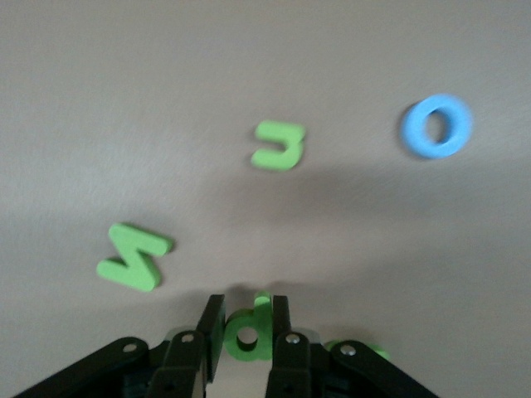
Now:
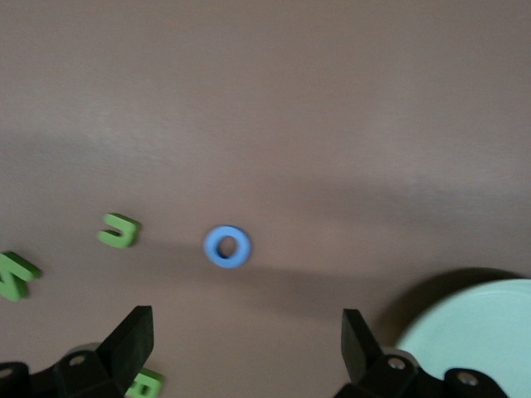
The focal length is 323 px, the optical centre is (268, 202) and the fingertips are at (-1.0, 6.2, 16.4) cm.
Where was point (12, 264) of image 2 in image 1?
[136, 236]
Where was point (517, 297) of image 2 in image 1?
out of view
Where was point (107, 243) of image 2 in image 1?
[270, 166]
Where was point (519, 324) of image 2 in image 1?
out of view
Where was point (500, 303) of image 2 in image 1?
out of view
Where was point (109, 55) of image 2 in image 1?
out of view
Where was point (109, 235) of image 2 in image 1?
[270, 154]
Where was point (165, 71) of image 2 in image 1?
out of view
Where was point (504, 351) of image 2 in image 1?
out of view
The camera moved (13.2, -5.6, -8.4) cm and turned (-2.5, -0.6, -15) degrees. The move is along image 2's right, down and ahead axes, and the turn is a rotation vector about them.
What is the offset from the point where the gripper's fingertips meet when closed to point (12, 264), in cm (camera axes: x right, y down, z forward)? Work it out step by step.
Match in image 1: (136, 236)
Lens distortion: small
Corrected for the turn = (136, 236) rotated by (2.5, 0.6, 15) degrees = (138, 187)
Disparity in x = 138 - 12 = 126 px
Pixels from centre = 138 - 268 = -130 px
Depth = (focal length · move right - pixels from centre · move ahead) / disparity = (323 · 13.2 - (-130) · (-8.4)) / 126 = (4263.6 - 1092) / 126 = 3171.6 / 126 = 25.2 cm
Right of the camera ≈ -20.2 cm
Down from the camera ≈ 4.9 cm
Offset = (right, down, depth) - fingertips = (-20.2, 4.9, 25.2) - (-1.0, 6.2, 16.4) = (-19.2, -1.3, 8.8) cm
If I closed now, would that point be between the fingertips? no
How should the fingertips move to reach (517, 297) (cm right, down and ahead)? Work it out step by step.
Match in image 1: out of view, so can't triangulate
Depth by eye ≈ 24.3 cm
Right of the camera ≈ 19.0 cm
Down from the camera ≈ 7.2 cm
Offset = (right, down, depth) - fingertips = (19.0, 7.2, 24.3) - (-1.0, 6.2, 16.4) = (20.0, 1.0, 7.9) cm
If I closed now, would that point be between the fingertips? no
